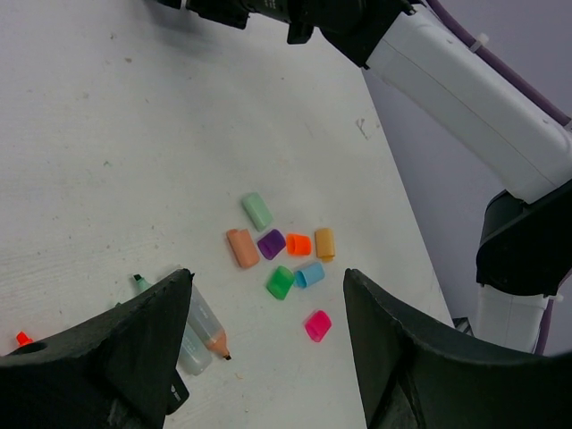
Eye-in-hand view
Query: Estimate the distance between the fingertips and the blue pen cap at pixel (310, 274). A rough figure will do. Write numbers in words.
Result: two hundred eighty-eight millimetres
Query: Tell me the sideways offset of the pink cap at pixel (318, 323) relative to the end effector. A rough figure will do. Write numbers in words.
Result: forty-two millimetres right
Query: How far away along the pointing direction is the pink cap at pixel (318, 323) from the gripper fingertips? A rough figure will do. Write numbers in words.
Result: one hundred five millimetres
